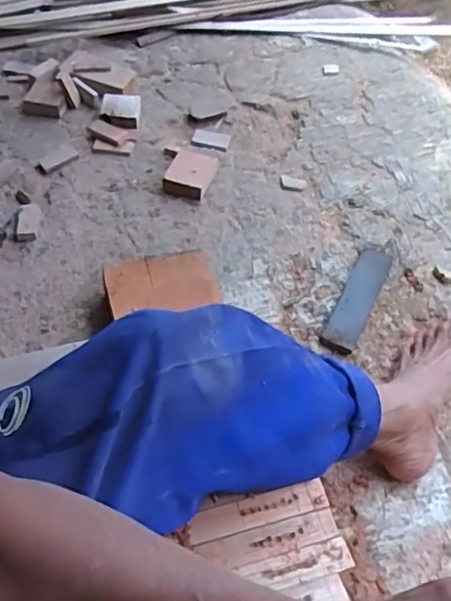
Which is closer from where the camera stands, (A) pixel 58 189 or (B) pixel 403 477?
(B) pixel 403 477

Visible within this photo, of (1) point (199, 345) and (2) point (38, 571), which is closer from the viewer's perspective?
(2) point (38, 571)

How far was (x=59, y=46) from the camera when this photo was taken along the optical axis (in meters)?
1.218

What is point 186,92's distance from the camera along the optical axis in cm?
120.0

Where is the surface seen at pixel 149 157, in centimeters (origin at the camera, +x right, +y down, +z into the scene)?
(-14.2, -26.4, 106.4)

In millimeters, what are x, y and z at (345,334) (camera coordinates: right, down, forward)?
(168, 48, 841)

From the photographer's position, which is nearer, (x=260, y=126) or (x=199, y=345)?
(x=199, y=345)

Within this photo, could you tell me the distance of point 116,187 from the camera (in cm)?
101.2

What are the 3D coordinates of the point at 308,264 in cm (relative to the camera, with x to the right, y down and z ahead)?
(13.1, -5.8, 94.2)

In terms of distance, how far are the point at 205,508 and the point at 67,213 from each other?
57.9 cm

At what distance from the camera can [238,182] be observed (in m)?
1.043

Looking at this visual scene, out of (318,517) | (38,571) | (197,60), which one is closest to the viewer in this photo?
(38,571)

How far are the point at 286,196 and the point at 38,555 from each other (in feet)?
2.708

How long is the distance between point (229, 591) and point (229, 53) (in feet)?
3.835

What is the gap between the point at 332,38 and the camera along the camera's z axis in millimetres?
1324

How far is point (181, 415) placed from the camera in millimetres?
457

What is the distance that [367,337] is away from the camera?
87.0cm

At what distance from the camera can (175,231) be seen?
95.8 centimetres

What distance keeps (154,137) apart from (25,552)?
0.912m

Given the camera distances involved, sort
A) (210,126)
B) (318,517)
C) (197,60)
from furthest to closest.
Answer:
(197,60) > (210,126) > (318,517)

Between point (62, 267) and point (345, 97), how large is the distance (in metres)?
0.676

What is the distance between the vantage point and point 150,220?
963mm

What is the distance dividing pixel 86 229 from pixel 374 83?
70.0 centimetres
